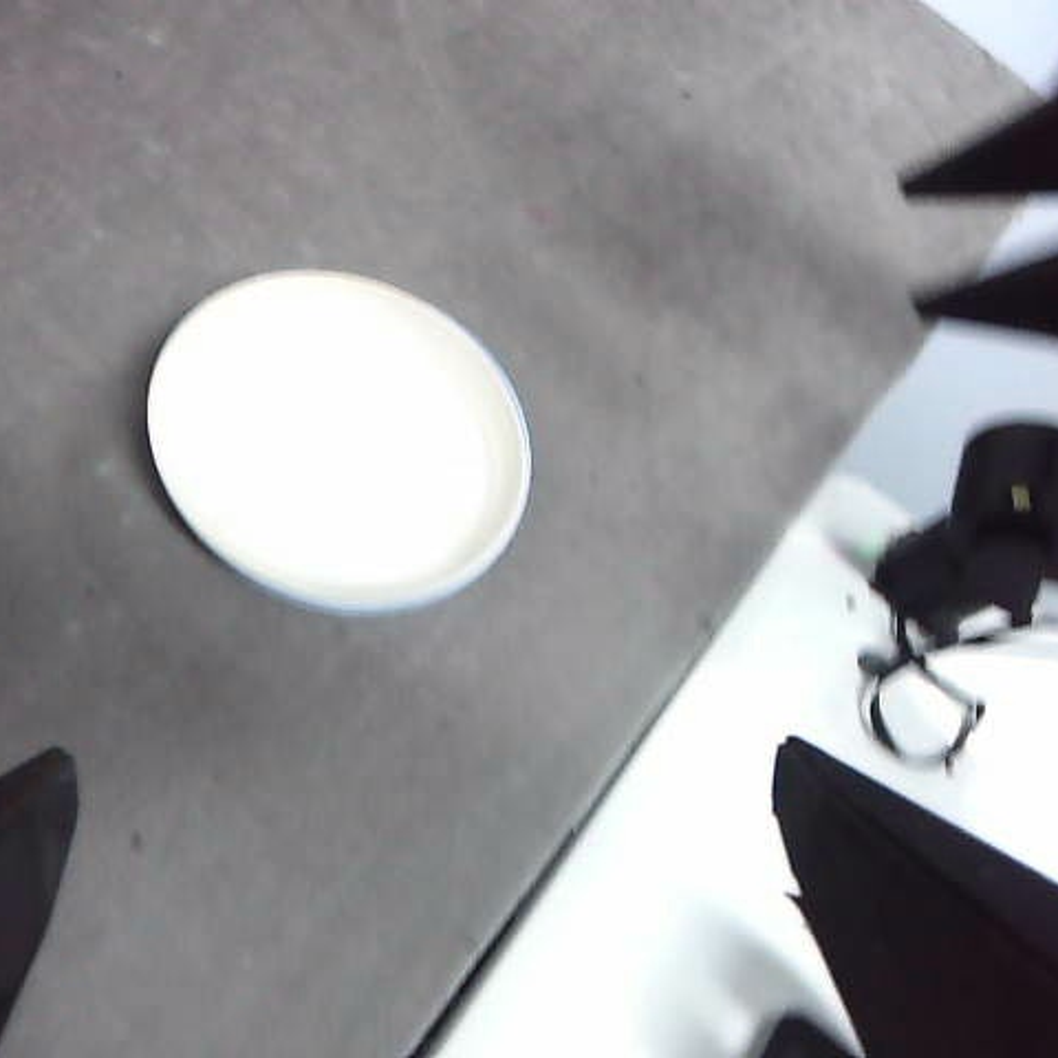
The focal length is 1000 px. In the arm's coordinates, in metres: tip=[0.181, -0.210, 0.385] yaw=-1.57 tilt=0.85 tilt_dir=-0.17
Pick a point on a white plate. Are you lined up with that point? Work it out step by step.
White plate: pixel (340, 441)
Spot straight below the gripper: (279, 977)
Error right in the image ≈ 0.014 m
Error up in the image ≈ 0.266 m
Image right, in the arm's axes = (cos(yaw), sin(yaw)) = (cos(-1.57), sin(-1.57)) = (0.001, -1.000)
Image up, in the arm's axes = (-sin(yaw), cos(yaw)) = (1.000, 0.001)
Move = error right × image right + error up × image up = 0.014 × (0.001, -1.000) + 0.266 × (1.000, 0.001) = (0.266, -0.014) m
New position = tip + move = (0.181, -0.210) + (0.266, -0.014) = (0.447, -0.224) m
Distance to move = √(0.266² + (-0.014)²) = 0.266 m
Lined up (within 0.02 m)? 0.266 ≥ 0.02, so no
